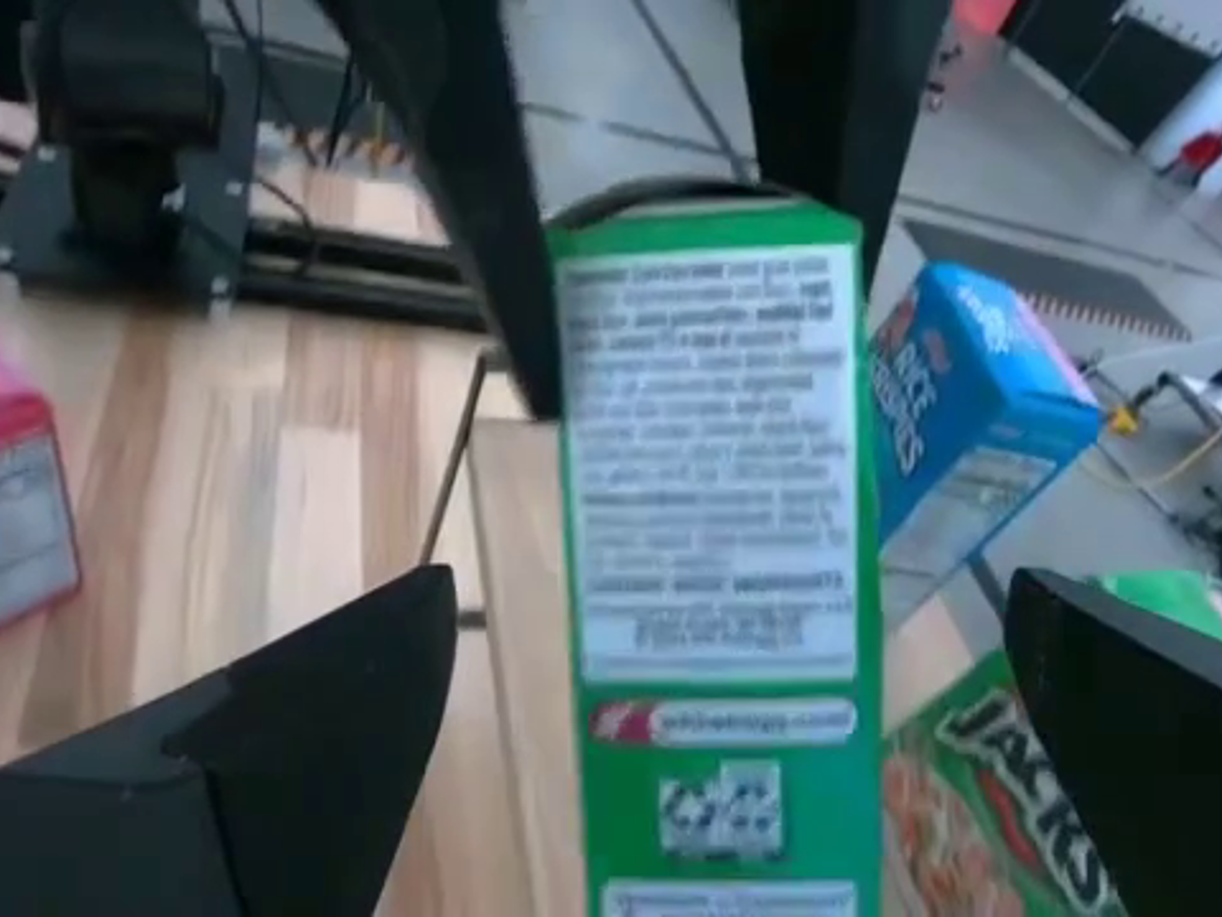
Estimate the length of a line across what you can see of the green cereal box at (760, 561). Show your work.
Physical size ≈ 3.9 cm
Edge pixels: (570, 572), (875, 555)
Size in pixels = √((875 − 570)² + (572 − 555)²) = 305 px
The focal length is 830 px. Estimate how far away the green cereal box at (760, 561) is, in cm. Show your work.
Depth = focal length × physical size ÷ size in pixels = 830 × 3.9 ÷ 305 = 10.6 cm
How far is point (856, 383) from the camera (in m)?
0.103
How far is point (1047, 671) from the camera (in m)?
0.096
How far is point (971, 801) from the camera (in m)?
0.234
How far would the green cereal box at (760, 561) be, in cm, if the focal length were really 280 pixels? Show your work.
Depth = focal length × physical size ÷ size in pixels = 280 × 3.9 ÷ 305 = 3.6 cm
